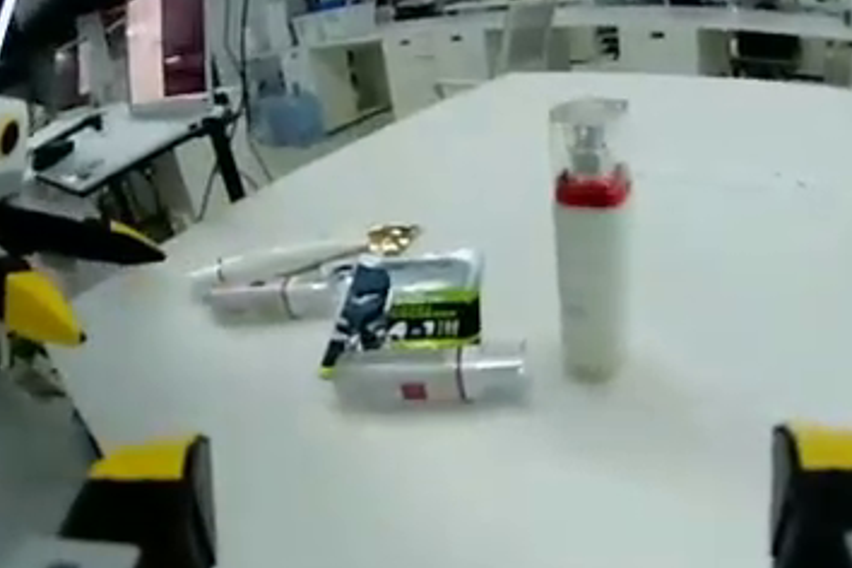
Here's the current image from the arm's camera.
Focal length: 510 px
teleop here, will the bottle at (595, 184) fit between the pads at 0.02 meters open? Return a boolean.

False

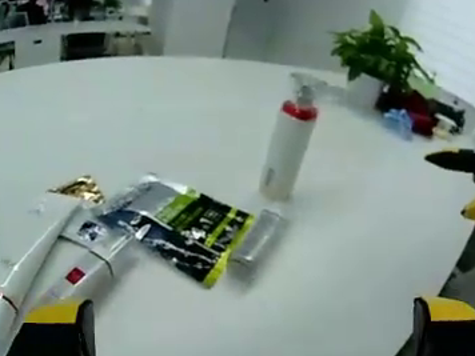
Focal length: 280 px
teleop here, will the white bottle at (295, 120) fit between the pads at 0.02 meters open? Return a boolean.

False

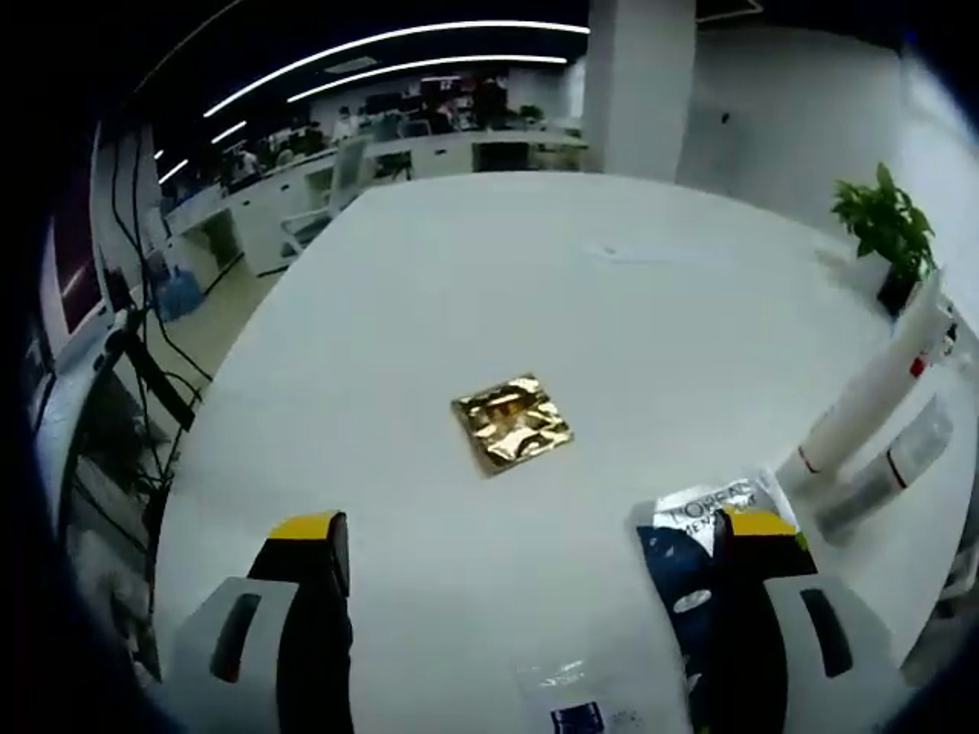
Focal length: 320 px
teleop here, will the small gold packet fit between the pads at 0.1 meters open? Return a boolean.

True

